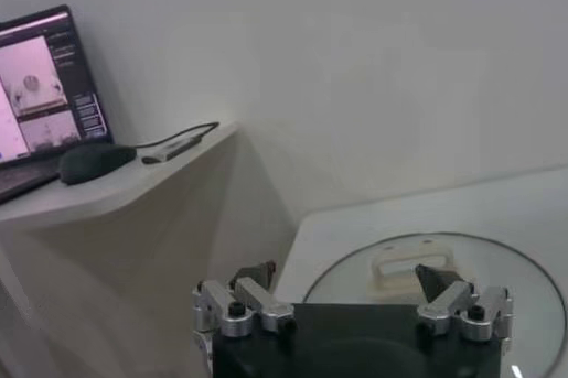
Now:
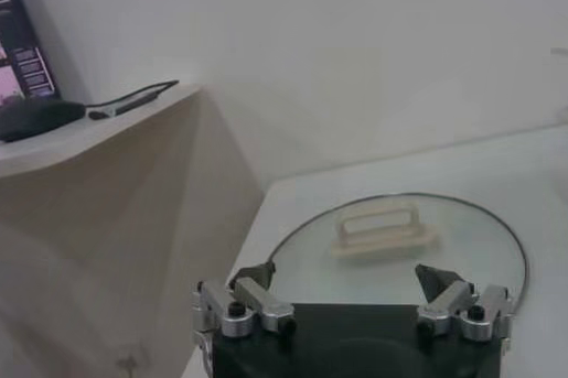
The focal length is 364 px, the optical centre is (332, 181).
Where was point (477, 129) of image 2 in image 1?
[508, 166]
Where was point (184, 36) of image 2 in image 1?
[225, 80]
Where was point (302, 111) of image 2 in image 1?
[335, 149]
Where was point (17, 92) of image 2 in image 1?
[74, 133]
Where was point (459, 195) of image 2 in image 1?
[493, 236]
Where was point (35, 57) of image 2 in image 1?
[92, 102]
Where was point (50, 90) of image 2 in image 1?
[103, 131]
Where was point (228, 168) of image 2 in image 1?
[263, 202]
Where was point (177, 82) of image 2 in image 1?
[218, 123]
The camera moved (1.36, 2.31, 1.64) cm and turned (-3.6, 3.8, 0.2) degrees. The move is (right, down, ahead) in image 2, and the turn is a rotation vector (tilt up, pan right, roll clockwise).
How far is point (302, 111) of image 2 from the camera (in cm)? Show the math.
In image 1: (335, 149)
Lens distortion: small
Without the rotation = (335, 149) rotated by (3.6, -3.8, -0.2) degrees = (311, 126)
Disparity in y = 126 - 111 = 15 px
Pixels from centre = 126 - 181 = -55 px
Depth = (focal length * move down - pixels from centre * move ahead) / disparity = (364 * 2.31 - (-55) * 1.64) / 15 = (840.84 - (-90.2)) / 15 = 931.04 / 15 = 62.1 cm
